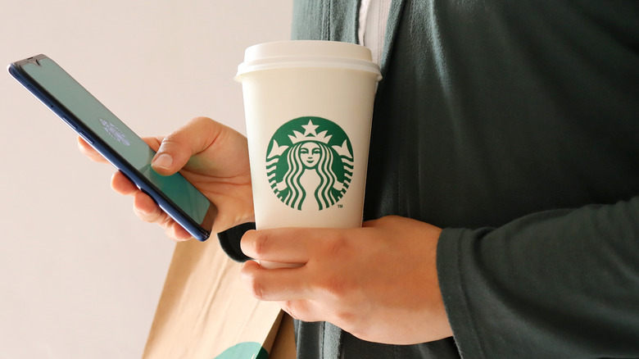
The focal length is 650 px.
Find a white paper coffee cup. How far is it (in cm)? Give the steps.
Pixel: (309, 131)
Opposite edges: (307, 41), (309, 226)
Apparent size = sqrt((309 - 307)^2 + (226 - 41)^2) = 185 px
Real size: about 11.4 cm
Depth = focal length * real size / apparent size = 650 * 11.4 / 185 = 40.1 cm
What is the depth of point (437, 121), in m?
0.412
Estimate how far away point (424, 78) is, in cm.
41.5
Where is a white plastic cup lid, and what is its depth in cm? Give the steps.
Pixel: (307, 56)
Opposite edges: (245, 56), (371, 56)
Apparent size = 371 - 245 = 126 px
Real size: about 7.6 cm
Depth = focal length * real size / apparent size = 650 * 7.6 / 126 = 39.2 cm
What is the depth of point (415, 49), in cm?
41.8
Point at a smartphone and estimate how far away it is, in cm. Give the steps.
Pixel: (115, 142)
Opposite edges: (21, 60), (211, 227)
Apparent size = sqrt((211 - 21)^2 + (227 - 60)^2) = 253 px
Real size: about 16.8 cm
Depth = focal length * real size / apparent size = 650 * 16.8 / 253 = 43.2 cm
